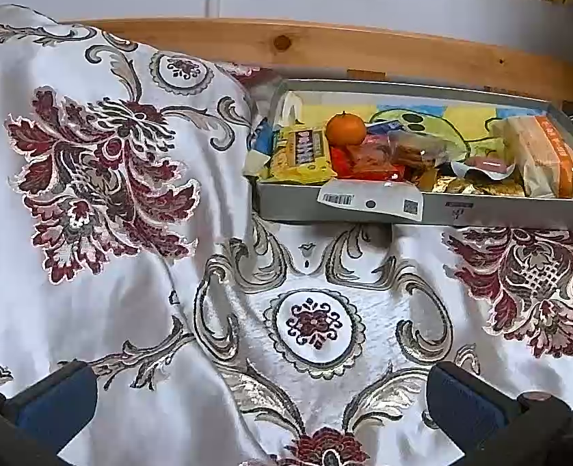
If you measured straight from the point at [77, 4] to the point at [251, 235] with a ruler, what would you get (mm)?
466 millimetres
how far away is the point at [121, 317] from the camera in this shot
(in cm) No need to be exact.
29 centimetres
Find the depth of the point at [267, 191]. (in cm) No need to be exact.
42 centimetres
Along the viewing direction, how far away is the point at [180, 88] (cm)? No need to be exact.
46 centimetres
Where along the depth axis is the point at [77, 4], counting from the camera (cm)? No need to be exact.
62 centimetres
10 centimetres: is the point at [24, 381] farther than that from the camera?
yes
